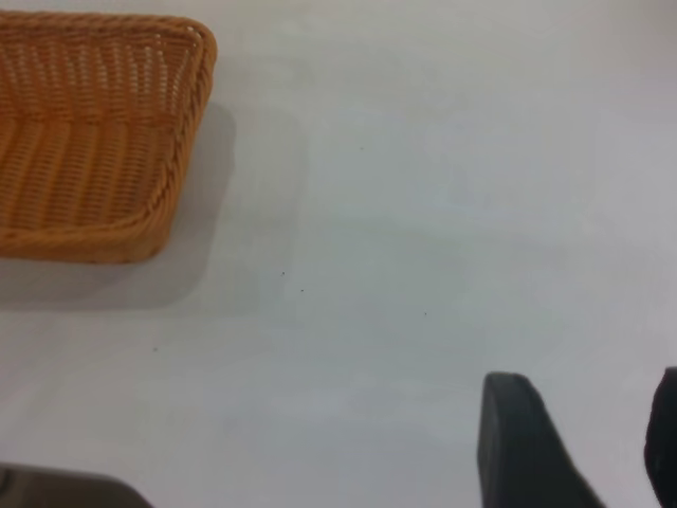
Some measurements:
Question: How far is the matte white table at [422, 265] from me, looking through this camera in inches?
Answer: 19.1

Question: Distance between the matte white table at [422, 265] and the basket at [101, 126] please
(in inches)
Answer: 11.2

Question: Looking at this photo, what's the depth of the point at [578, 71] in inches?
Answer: 23.4

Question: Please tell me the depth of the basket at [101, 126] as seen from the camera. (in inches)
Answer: 20.8

